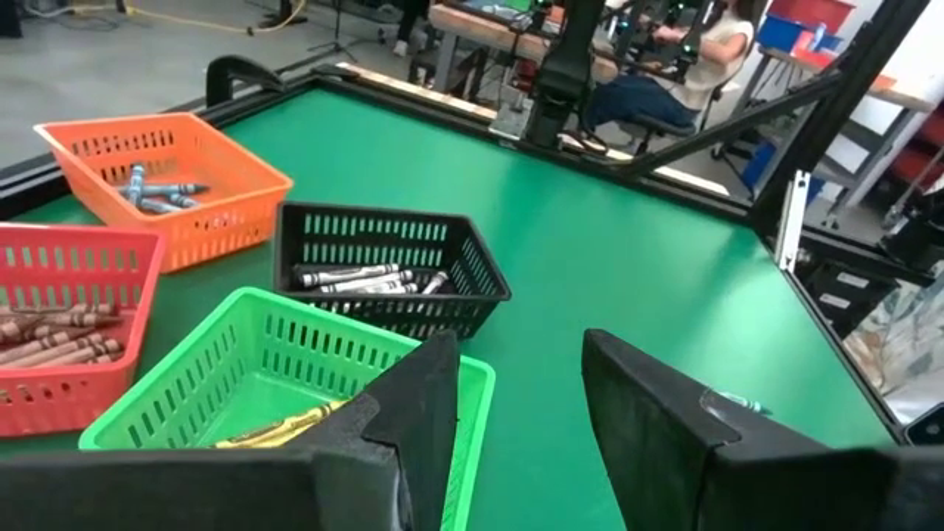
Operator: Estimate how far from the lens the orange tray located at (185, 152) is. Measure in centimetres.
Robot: Depth: 41.9 centimeters.
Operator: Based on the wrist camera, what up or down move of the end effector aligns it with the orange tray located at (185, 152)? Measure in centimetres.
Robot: You need 0.9 centimeters up.
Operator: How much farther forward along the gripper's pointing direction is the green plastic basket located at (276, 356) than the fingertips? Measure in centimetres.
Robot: Looks like 15.1 centimeters.
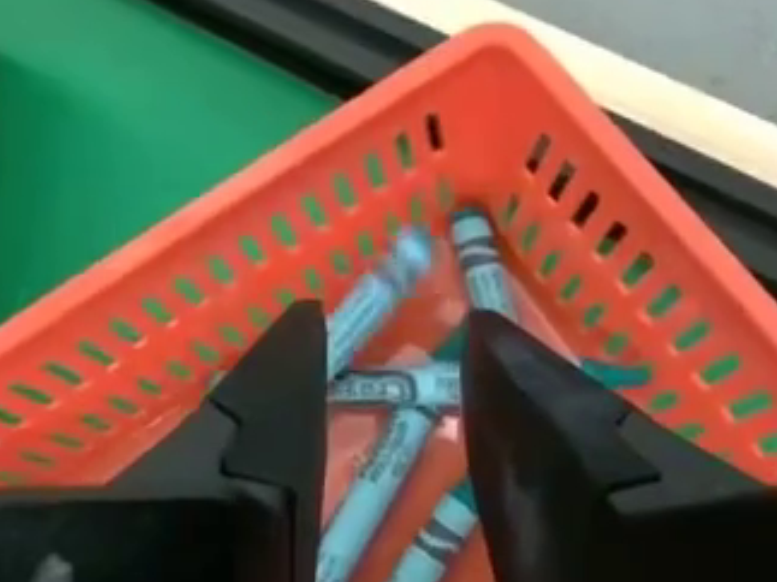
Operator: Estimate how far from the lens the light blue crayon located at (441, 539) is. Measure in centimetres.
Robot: Depth: 15.6 centimeters.
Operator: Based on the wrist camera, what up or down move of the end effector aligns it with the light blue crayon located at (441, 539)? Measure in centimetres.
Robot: You need 6.1 centimeters down.
